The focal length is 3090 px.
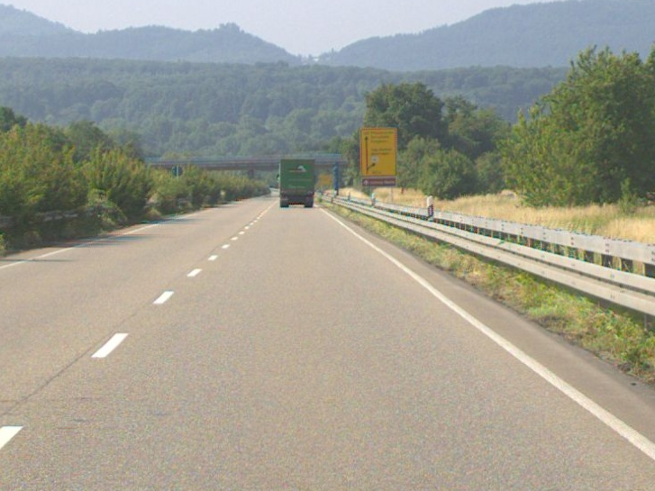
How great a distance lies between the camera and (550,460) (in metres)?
16.8

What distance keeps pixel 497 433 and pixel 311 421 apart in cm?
143

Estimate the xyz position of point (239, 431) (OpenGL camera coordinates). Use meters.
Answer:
(-0.54, -1.13, -18.80)

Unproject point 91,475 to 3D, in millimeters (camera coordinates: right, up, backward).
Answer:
(-1217, -1178, -15918)

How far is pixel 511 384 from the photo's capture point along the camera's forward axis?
23302 mm

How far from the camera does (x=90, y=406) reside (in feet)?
67.7

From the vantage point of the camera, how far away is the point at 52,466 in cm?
1639

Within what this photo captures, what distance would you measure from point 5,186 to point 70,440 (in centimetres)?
5734

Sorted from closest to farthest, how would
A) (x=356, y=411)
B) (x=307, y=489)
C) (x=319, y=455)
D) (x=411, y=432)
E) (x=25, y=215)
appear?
(x=307, y=489) < (x=319, y=455) < (x=411, y=432) < (x=356, y=411) < (x=25, y=215)

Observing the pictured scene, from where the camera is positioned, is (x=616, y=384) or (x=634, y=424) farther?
(x=616, y=384)

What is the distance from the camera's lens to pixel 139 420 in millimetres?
19538

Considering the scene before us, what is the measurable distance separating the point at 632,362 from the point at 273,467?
10108 mm

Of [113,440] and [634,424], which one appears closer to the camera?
[113,440]

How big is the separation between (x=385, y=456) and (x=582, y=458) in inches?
42.9

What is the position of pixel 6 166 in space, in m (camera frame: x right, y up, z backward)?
(-7.80, 1.91, -75.16)

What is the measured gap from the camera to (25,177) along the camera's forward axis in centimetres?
7548

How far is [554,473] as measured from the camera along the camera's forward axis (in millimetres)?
16144

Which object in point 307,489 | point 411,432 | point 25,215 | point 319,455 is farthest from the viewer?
point 25,215

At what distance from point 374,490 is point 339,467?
1218 mm

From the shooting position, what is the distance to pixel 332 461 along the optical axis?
55.1ft

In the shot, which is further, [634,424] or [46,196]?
[46,196]

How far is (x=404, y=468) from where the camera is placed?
1637 centimetres

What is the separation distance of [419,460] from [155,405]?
13.9 feet
